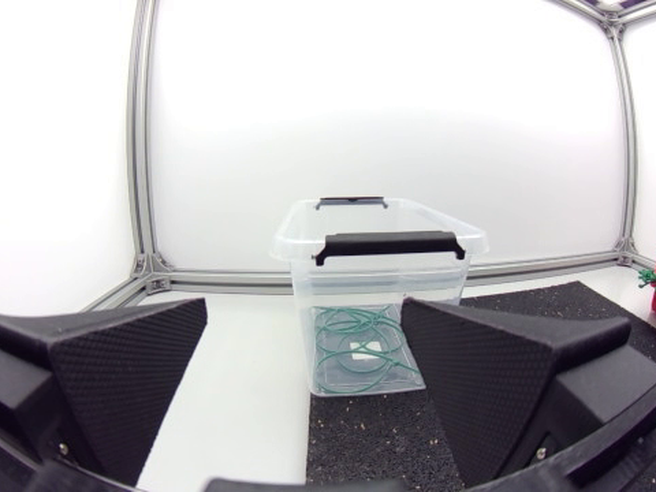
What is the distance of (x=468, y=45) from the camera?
21.06 inches

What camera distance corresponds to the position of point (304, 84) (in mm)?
557

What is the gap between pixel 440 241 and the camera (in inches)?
9.17

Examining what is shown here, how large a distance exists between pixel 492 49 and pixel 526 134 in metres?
0.213

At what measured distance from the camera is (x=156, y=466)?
19.4 cm

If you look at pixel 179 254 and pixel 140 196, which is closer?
pixel 140 196

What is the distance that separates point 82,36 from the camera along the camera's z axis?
0.313 meters

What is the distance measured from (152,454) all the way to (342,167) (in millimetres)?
563

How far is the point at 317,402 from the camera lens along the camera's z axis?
296 mm

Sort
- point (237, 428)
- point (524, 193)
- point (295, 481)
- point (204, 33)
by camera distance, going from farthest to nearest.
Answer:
point (524, 193) → point (204, 33) → point (237, 428) → point (295, 481)

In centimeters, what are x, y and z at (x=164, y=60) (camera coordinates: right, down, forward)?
(-35.9, -40.9, 52.7)

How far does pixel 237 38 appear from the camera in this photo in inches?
20.66

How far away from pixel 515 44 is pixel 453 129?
31.1cm

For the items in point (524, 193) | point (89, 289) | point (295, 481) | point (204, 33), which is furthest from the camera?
point (524, 193)

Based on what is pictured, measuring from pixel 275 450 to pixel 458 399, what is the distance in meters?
0.236

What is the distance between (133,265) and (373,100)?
617 mm

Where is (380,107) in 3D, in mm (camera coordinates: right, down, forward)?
(110, -276, 572)

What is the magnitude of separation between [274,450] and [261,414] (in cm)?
5.3

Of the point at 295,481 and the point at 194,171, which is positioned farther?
the point at 194,171

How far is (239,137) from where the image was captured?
0.579 meters

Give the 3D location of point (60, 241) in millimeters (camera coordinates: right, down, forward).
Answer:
(-415, 2, 351)

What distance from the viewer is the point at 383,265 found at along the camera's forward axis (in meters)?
0.247

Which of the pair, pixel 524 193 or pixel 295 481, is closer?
pixel 295 481
